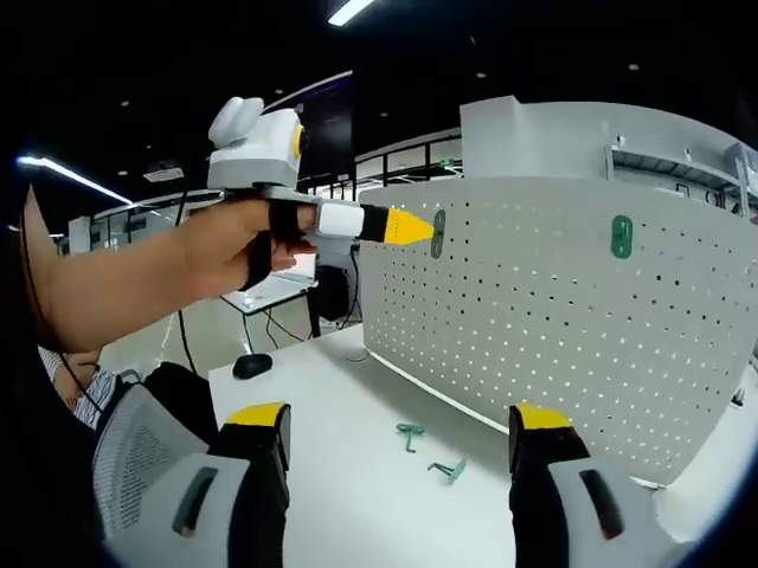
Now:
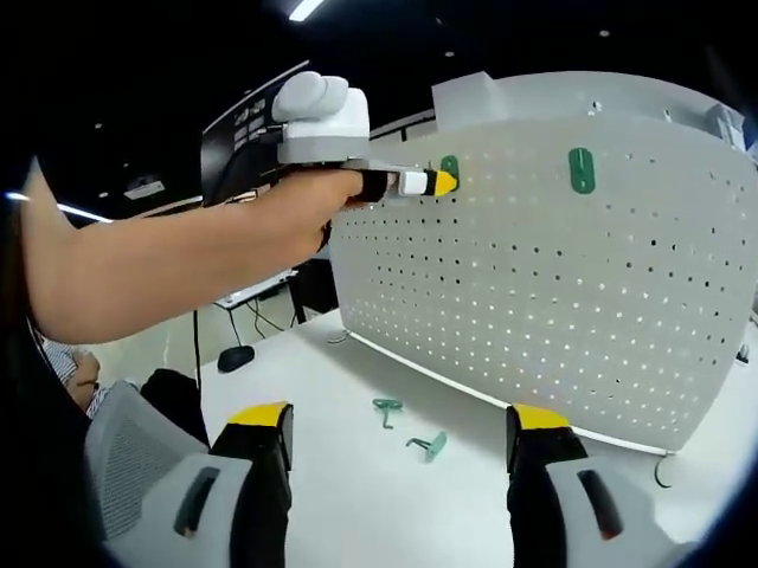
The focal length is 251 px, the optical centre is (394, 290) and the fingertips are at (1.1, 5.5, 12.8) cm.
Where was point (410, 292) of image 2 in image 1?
[428, 320]
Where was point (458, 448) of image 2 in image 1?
[477, 475]
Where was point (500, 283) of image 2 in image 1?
[516, 323]
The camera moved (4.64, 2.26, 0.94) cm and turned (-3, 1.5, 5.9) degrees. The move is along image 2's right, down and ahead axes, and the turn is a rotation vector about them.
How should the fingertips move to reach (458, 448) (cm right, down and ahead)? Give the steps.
In image 1: (477, 475)
Lens distortion: too large to triangulate
Depth by eye ≈ 26.1 cm
Right of the camera ≈ 8.0 cm
Down from the camera ≈ 19.9 cm
Offset = (right, down, depth) - fingertips = (8.0, 19.9, 26.1) - (1.1, 5.5, 12.8) = (6.9, 14.4, 13.3) cm
Between the fingers? no
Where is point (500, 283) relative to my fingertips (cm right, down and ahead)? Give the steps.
In image 1: (516, 323)
Lens distortion: too large to triangulate
Depth by eye ≈ 27.3 cm
Right of the camera ≈ 12.3 cm
Down from the camera ≈ -0.8 cm
Offset = (right, down, depth) - fingertips = (12.3, -0.8, 27.3) - (1.1, 5.5, 12.8) = (11.2, -6.3, 14.5) cm
Between the fingers? no
